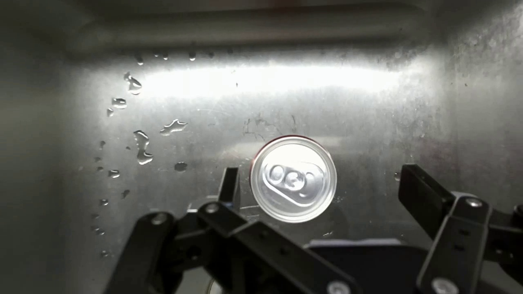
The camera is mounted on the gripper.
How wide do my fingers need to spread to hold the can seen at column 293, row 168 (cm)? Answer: 5.4 centimeters
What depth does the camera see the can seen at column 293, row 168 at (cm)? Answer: 18.6 centimeters
